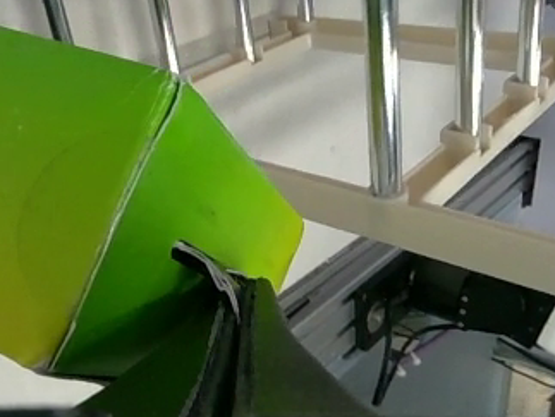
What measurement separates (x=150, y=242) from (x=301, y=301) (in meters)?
0.44

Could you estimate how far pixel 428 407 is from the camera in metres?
0.82

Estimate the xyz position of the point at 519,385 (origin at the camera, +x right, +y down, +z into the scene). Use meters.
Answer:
(0.397, 0.290, 1.105)

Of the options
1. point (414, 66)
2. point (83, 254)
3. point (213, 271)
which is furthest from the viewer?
point (414, 66)

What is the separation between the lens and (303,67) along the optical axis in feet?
1.56

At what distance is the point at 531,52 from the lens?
0.925 ft

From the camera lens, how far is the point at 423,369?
2.570 feet

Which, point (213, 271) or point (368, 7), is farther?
point (368, 7)

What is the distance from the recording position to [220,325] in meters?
0.11

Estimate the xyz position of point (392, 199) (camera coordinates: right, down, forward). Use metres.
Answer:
(0.037, -0.003, 0.217)

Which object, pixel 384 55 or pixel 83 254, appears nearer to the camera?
pixel 83 254

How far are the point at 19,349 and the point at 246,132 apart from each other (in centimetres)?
34.9

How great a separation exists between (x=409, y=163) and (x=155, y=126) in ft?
1.80

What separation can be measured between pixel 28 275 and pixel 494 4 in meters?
0.68

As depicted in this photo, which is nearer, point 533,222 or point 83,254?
point 83,254

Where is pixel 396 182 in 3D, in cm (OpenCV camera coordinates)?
(3.7, -0.8, 21.4)

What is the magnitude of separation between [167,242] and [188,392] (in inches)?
1.64

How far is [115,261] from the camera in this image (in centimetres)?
11.0

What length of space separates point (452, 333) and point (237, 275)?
2.410 ft

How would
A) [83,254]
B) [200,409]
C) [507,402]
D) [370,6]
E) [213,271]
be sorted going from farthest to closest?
1. [507,402]
2. [370,6]
3. [213,271]
4. [83,254]
5. [200,409]

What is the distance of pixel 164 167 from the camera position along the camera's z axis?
115 millimetres

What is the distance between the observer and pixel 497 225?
199mm

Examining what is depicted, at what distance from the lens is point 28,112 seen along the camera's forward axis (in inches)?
4.59
